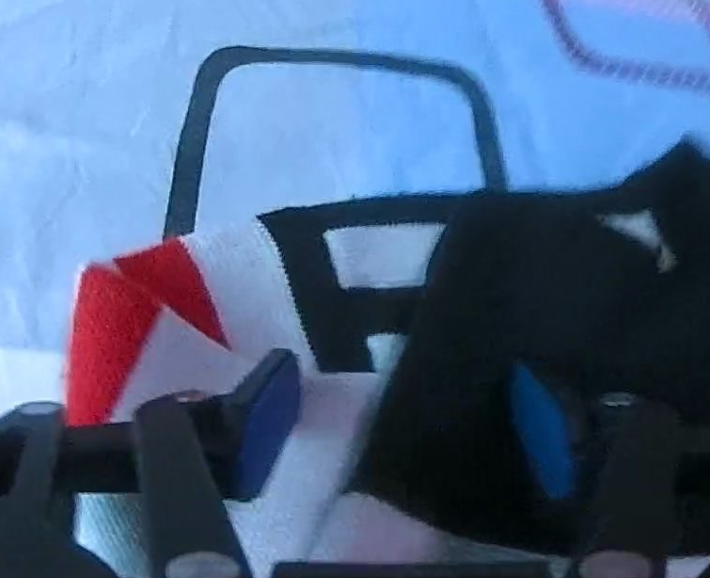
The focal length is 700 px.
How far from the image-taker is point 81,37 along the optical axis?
23.6 cm

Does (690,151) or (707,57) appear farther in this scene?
(707,57)

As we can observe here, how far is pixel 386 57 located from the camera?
9.91 inches

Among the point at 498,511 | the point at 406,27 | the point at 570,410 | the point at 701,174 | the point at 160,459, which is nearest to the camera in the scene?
the point at 160,459

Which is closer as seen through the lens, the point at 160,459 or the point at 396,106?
the point at 160,459

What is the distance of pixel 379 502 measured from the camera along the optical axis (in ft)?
0.47

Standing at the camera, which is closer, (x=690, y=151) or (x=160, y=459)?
(x=160, y=459)

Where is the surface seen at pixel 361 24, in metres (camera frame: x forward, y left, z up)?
(0.262, -0.002, 0.102)

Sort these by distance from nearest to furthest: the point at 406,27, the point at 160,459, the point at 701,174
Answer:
the point at 160,459
the point at 701,174
the point at 406,27

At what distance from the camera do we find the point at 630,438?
9.0 cm

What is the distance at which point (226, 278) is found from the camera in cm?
17.3

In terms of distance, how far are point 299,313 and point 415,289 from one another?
31 mm

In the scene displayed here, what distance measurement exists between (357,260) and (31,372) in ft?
0.29

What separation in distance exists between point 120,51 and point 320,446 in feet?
0.53

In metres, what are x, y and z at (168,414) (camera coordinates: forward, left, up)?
(0.100, 0.027, -0.019)

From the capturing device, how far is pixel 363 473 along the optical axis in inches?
5.83

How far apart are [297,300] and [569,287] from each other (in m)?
0.07

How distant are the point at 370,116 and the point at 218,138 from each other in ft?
0.17

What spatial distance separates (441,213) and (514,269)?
30mm

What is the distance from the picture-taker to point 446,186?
8.56 inches

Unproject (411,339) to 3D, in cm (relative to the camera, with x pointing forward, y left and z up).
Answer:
(16.7, -1.3, -1.2)

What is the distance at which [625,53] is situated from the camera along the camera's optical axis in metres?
0.28

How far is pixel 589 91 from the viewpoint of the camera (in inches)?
10.21
